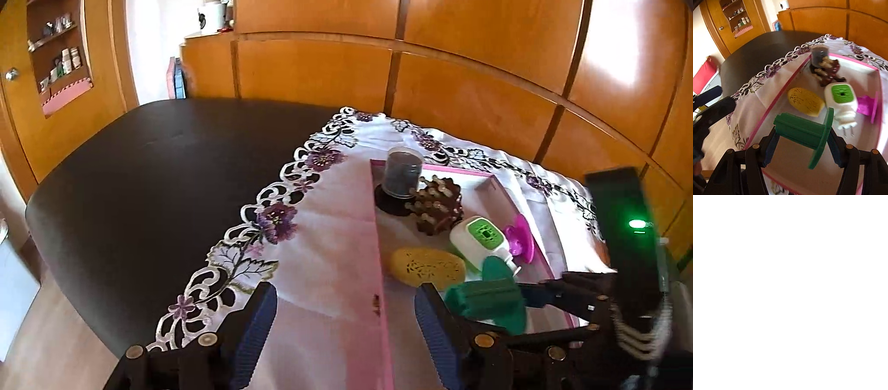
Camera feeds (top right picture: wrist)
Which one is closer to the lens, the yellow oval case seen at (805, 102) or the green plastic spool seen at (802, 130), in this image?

The green plastic spool.

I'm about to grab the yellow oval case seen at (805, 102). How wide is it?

About 4.2 cm.

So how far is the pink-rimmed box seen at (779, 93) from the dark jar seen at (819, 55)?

About 12.1 cm.

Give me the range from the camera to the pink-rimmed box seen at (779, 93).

About 17.9 cm.

